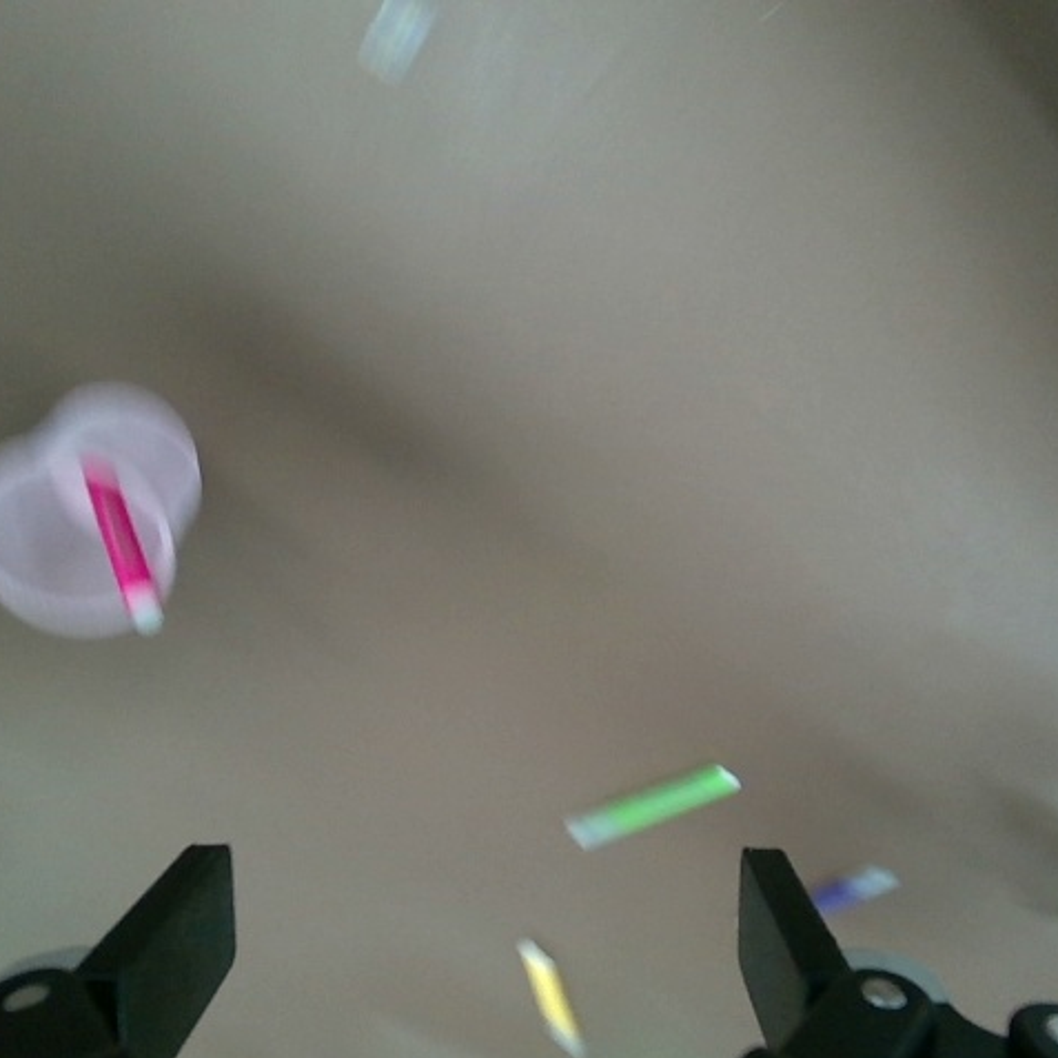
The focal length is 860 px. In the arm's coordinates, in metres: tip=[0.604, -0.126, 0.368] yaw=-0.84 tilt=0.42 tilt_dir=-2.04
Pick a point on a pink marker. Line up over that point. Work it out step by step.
Pink marker: pixel (109, 509)
Spot straight below the gripper: (420, 357)
Offset right in the image ≈ -0.164 m
Offset up in the image ≈ -0.050 m
Image right, in the arm's axes = (cos(yaw), sin(yaw)) = (cos(-0.84), sin(-0.84)) = (0.667, -0.745)
Image up, in the arm's axes = (-sin(yaw), cos(yaw)) = (0.745, 0.667)
Move = offset right × image right + offset up × image up = -0.164 × (0.667, -0.745) + (-0.050) × (0.745, 0.667) = (-0.147, 0.089) m
Target = tip + move = (0.604, -0.126) + (-0.147, 0.089) = (0.457, -0.037) m
Distance to move = √((-0.147)² + 0.089²) = 0.172 m
Lined up to begin with (within 0.02 m)? 0.172 ≥ 0.02, so no
